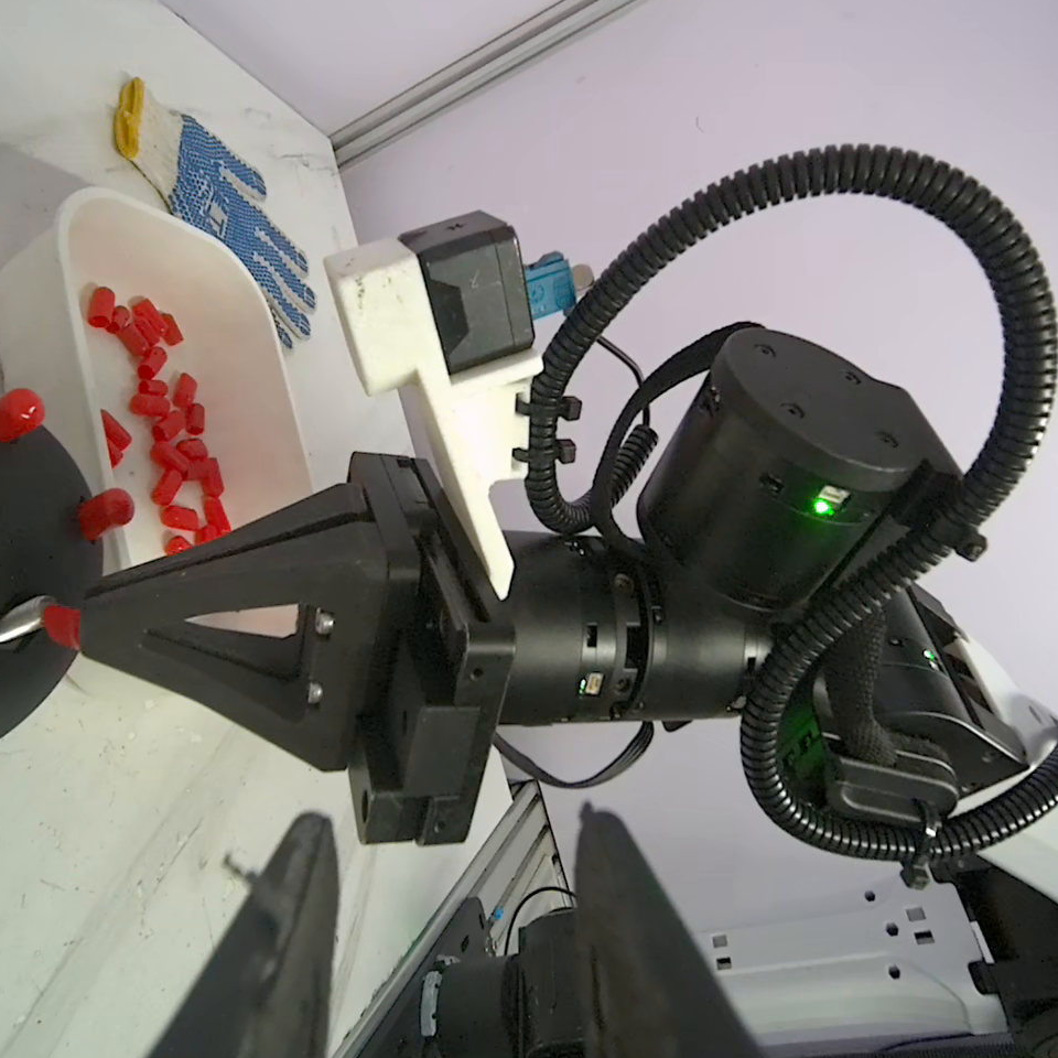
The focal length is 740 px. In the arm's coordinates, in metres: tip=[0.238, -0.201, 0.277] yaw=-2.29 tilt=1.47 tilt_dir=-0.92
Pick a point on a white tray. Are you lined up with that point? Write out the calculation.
White tray: at (24, 287)
Going straight down, the gripper lands at: (470, 854)
Error right in the picture ≈ -0.032 m
Error up in the picture ≈ 0.271 m
Picture right, in the arm's axes = (cos(yaw), sin(yaw)) = (cos(-2.29), sin(-2.29)) = (-0.659, -0.752)
Picture up, in the arm's axes = (-sin(yaw), cos(yaw)) = (0.752, -0.659)
Move = error right · picture right + error up · picture up = -0.032 · (-0.659, -0.752) + 0.271 · (0.752, -0.659) = (0.225, -0.155) m
New position = tip + move = (0.238, -0.201) + (0.225, -0.155) = (0.463, -0.356) m
Distance to move = √(0.225² + (-0.155)²) = 0.273 m
Lined up (within 0.02 m)? 0.273 ≥ 0.02, so no
